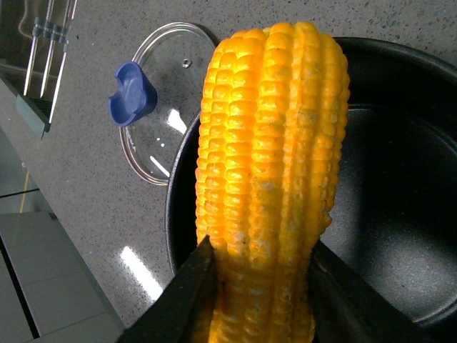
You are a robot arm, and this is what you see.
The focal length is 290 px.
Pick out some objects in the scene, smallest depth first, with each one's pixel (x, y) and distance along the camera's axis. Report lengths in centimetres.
1. black pot: [394, 214], 17.2 cm
2. glass lid: [176, 58], 29.7 cm

